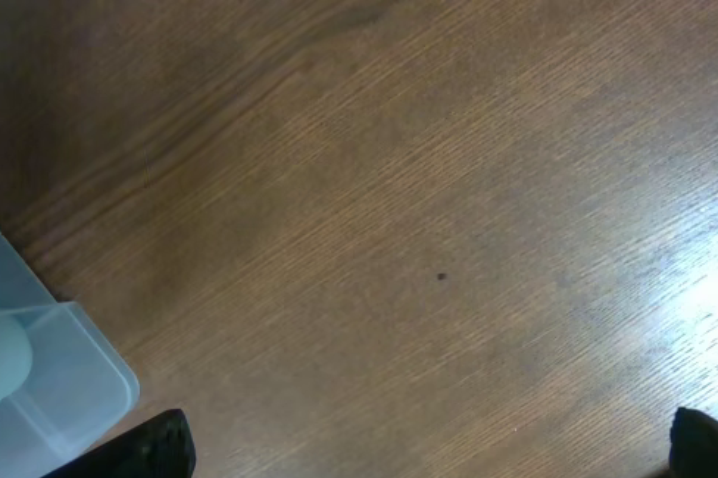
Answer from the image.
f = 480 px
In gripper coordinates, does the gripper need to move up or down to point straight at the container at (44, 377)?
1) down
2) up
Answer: 1
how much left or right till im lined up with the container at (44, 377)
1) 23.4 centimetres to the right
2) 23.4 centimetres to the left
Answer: 2
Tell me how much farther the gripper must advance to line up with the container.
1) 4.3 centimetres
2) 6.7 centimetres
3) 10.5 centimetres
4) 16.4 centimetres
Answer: 4
